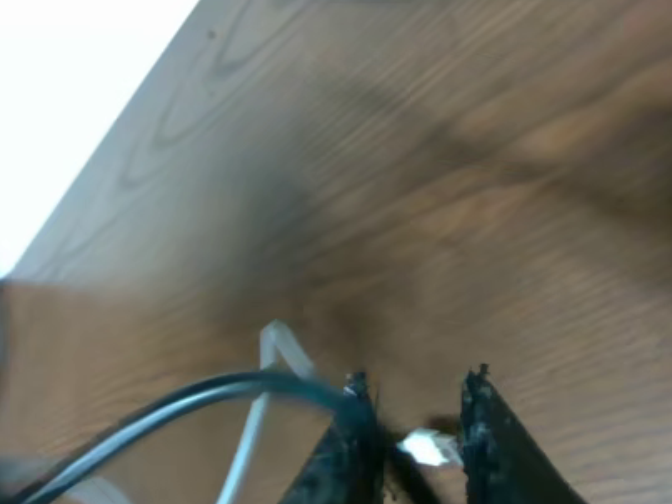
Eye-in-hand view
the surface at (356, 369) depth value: 11 inches
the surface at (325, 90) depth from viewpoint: 13 inches
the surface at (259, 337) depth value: 14 inches
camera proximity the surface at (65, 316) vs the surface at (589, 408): the surface at (589, 408)
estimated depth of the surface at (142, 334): 19 inches
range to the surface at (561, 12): 8 inches
